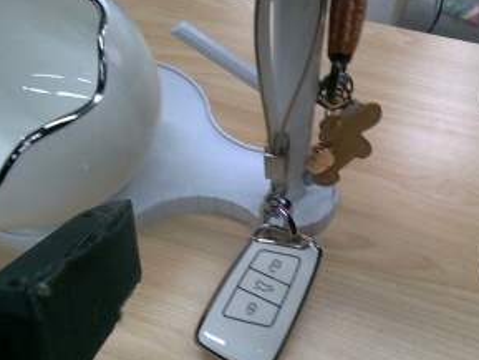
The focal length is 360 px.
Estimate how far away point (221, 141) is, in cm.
23.8
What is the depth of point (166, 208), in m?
0.211
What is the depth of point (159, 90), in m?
0.191
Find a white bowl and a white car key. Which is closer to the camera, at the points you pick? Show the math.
White bowl: pixel (45, 80), depth ≈ 21.1 cm
White car key: pixel (247, 321), depth ≈ 16.0 cm
Compare the depths: 16.0 < 21.1
Closer to the camera: white car key
